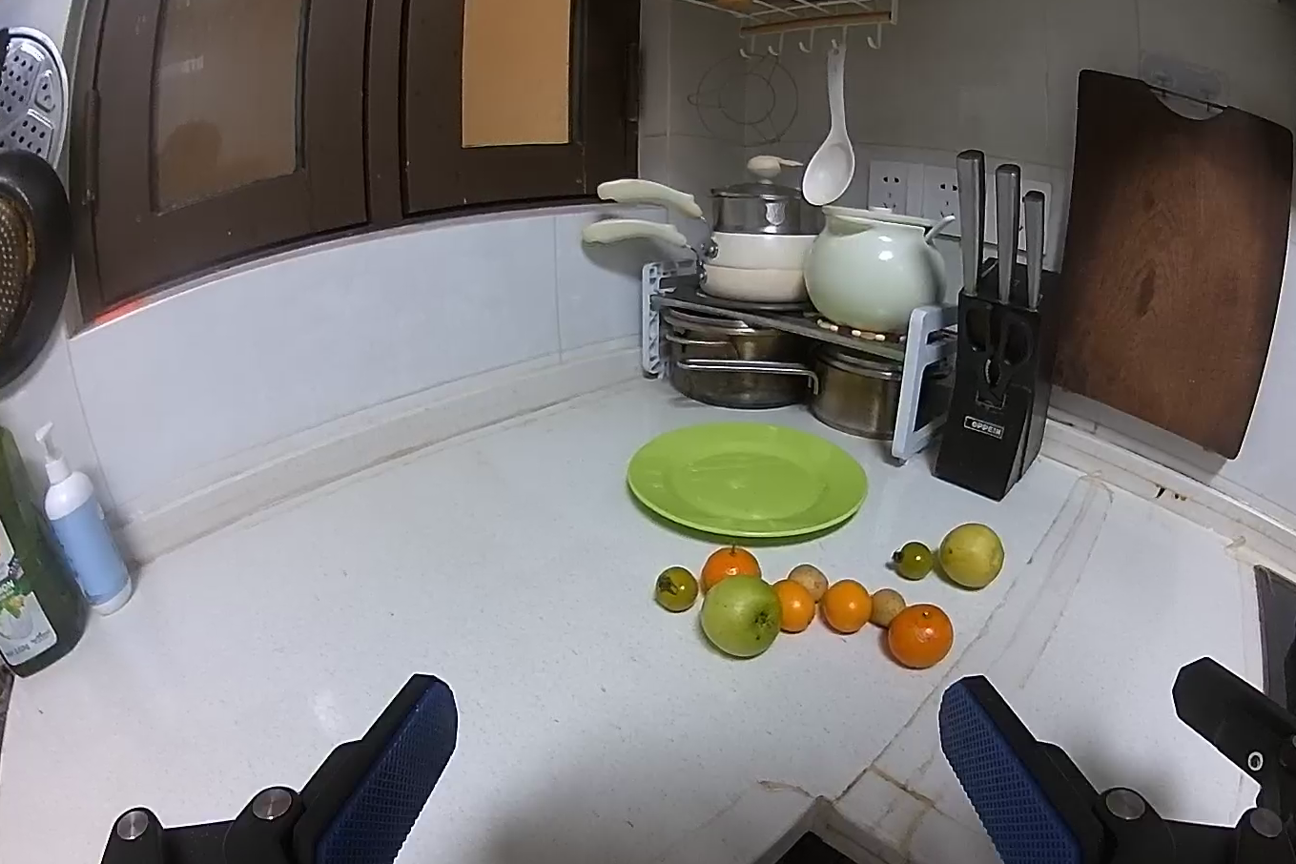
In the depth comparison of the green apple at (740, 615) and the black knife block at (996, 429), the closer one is the green apple.
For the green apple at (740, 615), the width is 5.0 cm.
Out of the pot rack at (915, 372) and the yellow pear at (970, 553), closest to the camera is the yellow pear.
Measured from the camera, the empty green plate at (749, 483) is 55.9 cm away.
